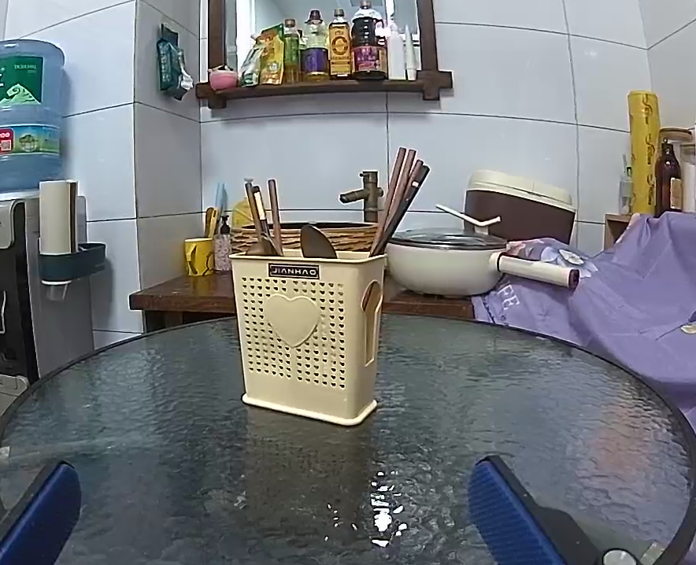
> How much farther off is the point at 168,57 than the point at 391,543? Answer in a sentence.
Relative to the point at 391,543, the point at 168,57 is further back by 881 millimetres.
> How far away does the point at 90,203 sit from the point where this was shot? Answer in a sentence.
The range from the camera to the point at 90,203 is 1130 millimetres.
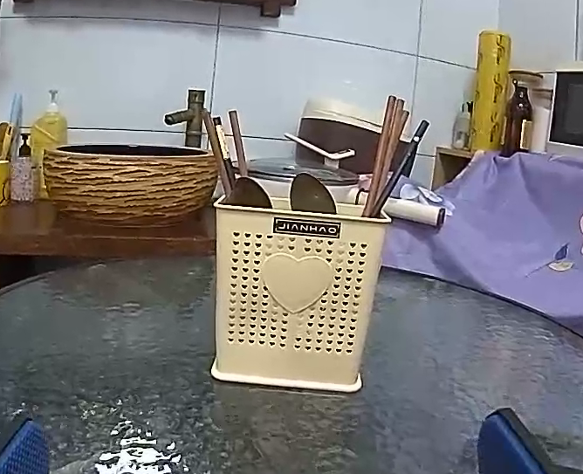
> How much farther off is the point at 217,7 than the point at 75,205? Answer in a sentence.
Relative to the point at 75,205, the point at 217,7 is further back by 351 millimetres.
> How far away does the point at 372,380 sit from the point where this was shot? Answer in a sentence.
The range from the camera to the point at 372,380 is 490 millimetres.
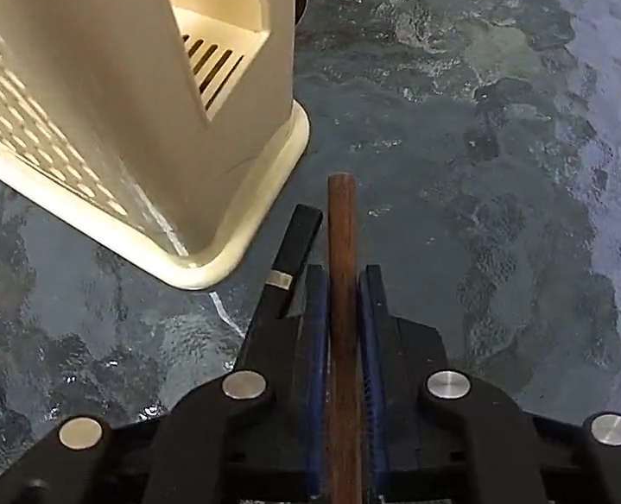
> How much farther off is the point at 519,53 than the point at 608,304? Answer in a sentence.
Relative to the point at 608,304, the point at 519,53 is further back by 32 millimetres.
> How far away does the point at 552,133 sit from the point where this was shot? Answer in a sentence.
The range from the camera to the point at 552,133 is 151 millimetres.
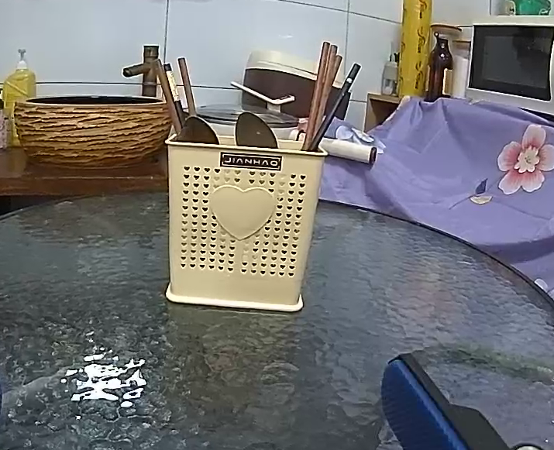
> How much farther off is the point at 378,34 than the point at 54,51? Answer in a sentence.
Relative to the point at 54,51, the point at 378,34 is further back by 329 millimetres.
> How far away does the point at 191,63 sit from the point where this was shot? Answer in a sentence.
The range from the camera to the point at 191,63 is 1350 millimetres.
